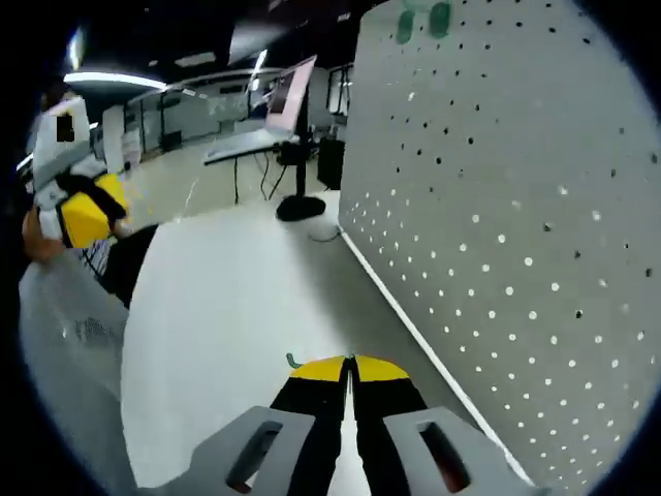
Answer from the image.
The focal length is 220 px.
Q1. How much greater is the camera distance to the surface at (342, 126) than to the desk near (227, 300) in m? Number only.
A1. 2.266

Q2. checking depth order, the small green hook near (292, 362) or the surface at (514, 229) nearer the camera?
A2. surface at (514, 229)

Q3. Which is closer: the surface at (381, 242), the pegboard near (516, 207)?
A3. pegboard near (516, 207)

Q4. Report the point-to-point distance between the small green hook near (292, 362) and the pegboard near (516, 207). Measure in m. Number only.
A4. 0.232

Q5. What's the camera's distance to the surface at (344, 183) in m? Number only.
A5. 0.337

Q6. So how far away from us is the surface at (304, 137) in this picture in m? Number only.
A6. 0.589

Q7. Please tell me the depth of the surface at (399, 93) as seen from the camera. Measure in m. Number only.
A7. 0.171

